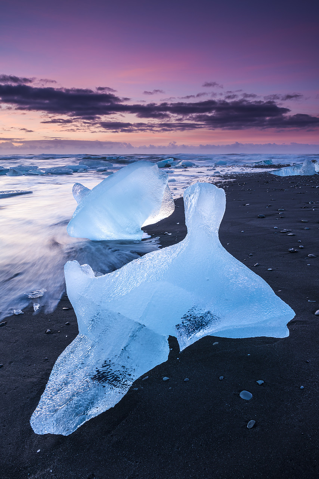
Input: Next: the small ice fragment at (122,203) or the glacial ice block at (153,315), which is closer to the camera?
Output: glacial ice block
